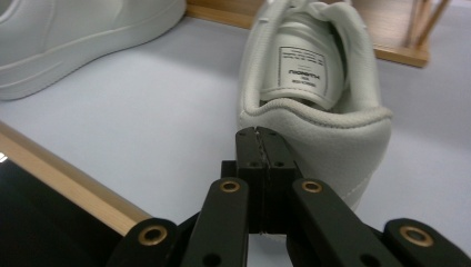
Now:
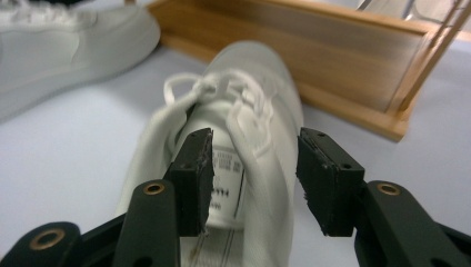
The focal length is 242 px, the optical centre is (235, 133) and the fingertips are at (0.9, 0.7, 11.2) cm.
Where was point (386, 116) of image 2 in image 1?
[407, 49]
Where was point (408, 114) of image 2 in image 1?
[426, 47]
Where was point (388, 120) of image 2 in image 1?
[411, 52]
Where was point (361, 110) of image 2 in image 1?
[385, 46]
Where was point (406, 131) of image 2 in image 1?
[429, 58]
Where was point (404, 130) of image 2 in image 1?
[427, 59]
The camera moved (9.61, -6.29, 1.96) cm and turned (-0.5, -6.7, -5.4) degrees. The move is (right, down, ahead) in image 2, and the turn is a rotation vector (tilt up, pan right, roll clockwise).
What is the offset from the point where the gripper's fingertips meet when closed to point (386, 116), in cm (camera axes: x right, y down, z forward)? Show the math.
In image 1: (407, 49)
Lens distortion: small
Without the rotation = (407, 49) rotated by (0.5, 6.7, 5.4) degrees = (463, 58)
Disparity in x = 463 - 386 = 77 px
Pixels from centre = 463 - 235 = 228 px
Depth = (focal length * move right - pixels from centre * move ahead) / disparity = (242 * 9.61 - 228 * 1.96) / 77 = (2325.62 - 446.88) / 77 = 1878.74 / 77 = 24.4 cm
Right of the camera = (x - centre x) * depth / focal length = (386 - 235) * 24.4 / 242 = 15.2 cm
Down from the camera = (y - centre y) * depth / focal length = (116 - 133) * 24.4 / 242 = -1.7 cm
Offset = (right, down, depth) - fingertips = (15.2, -1.7, 24.4) - (0.9, 0.7, 11.2) = (14.3, -2.4, 13.2) cm
Would the fingertips close on that exact spot? no
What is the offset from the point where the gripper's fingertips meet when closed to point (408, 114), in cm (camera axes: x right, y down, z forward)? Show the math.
In image 1: (426, 47)
Lens distortion: small
Without the rotation = (426, 47) rotated by (0.5, 6.7, 5.4) degrees = (486, 57)
Disparity in x = 486 - 408 = 78 px
Pixels from centre = 486 - 235 = 251 px
Depth = (focal length * move right - pixels from centre * move ahead) / disparity = (242 * 9.61 - 251 * 1.96) / 78 = (2325.62 - 491.96) / 78 = 1833.66 / 78 = 23.5 cm
Right of the camera: about 17.0 cm
Down from the camera: about -1.9 cm
Offset = (right, down, depth) - fingertips = (17.0, -1.9, 23.5) - (0.9, 0.7, 11.2) = (16.1, -2.6, 12.3) cm
Would the fingertips close on that exact spot? no
